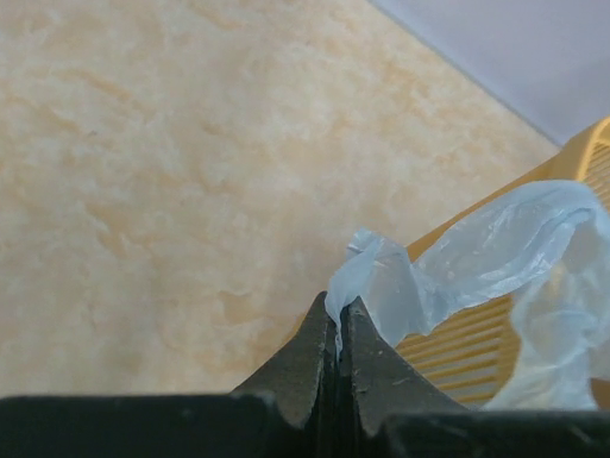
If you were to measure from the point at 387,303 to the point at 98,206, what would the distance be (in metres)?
0.32

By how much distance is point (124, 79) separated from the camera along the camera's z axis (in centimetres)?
46.2

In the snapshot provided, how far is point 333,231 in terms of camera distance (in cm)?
51.6

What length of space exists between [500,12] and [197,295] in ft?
1.82

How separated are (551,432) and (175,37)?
532 millimetres

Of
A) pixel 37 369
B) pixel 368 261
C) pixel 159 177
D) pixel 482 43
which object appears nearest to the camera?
pixel 368 261

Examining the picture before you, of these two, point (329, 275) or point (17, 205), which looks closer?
point (17, 205)

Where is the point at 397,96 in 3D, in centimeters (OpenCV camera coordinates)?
(11.7, -16.5, 64.0)

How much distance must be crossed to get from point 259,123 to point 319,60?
0.427 feet

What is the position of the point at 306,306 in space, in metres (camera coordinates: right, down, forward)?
(0.002, 0.071, 0.472)

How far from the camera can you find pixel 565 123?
801 mm

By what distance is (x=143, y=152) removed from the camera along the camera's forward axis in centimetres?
44.6

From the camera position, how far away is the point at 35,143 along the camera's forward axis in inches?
15.94

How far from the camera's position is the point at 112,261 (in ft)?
1.32

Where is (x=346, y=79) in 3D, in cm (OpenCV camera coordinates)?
(5.0, -17.6, 60.4)

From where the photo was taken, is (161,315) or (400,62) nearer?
(161,315)

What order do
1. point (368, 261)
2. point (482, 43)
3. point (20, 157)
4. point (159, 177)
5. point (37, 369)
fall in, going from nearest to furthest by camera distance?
point (368, 261) → point (37, 369) → point (20, 157) → point (159, 177) → point (482, 43)

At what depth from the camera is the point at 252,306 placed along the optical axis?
445mm

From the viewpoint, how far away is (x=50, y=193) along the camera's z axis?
39.8 cm

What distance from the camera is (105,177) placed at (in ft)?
1.38

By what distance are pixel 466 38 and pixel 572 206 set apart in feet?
2.12

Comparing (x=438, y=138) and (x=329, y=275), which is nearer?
(x=329, y=275)

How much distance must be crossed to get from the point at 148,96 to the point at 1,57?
0.11 meters
